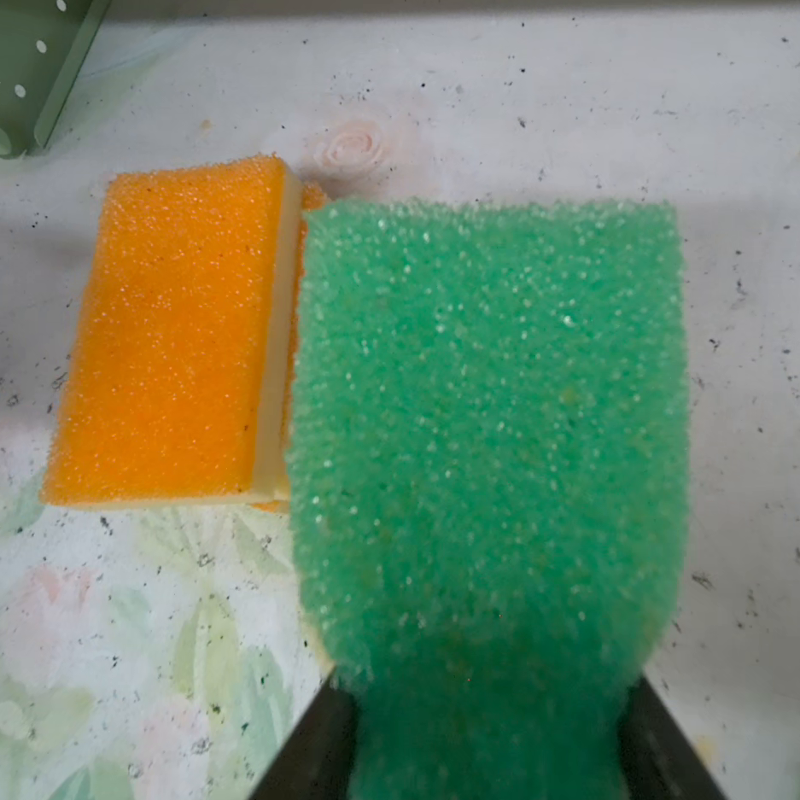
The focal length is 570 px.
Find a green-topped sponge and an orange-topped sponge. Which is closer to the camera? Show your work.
Green-topped sponge: pixel (491, 414), depth ~ 7.9 cm
Orange-topped sponge: pixel (172, 400), depth ~ 18.5 cm
Depths: 7.9 < 18.5
Closer to the camera: green-topped sponge
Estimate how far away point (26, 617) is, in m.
0.236
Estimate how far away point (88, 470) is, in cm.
18.2
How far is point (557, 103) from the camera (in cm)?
28.2
